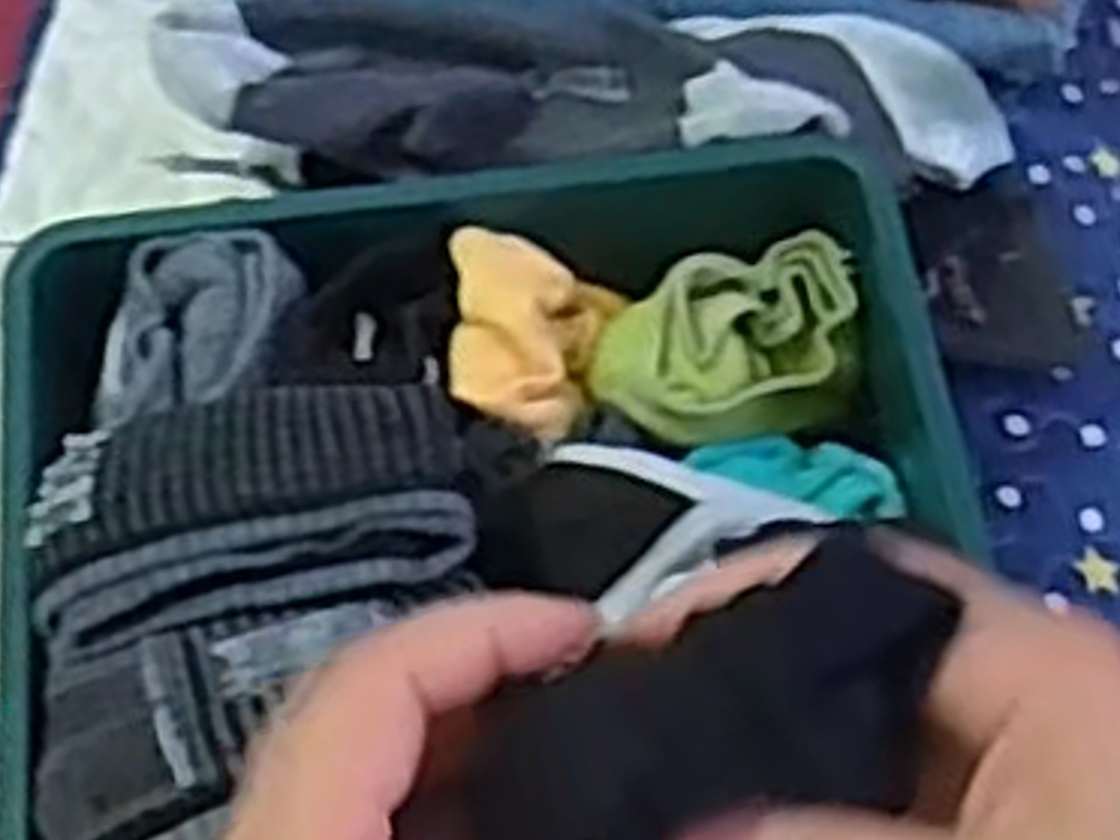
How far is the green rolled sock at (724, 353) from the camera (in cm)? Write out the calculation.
Endpoints: (585, 370), (861, 370)
True size ≈ 7.3 cm
Apparent size = 861 - 585 = 276 px
Focal length ≈ 1930 px
Depth = focal length · true size / apparent size = 1930 · 7.3 / 276 = 51.0 cm
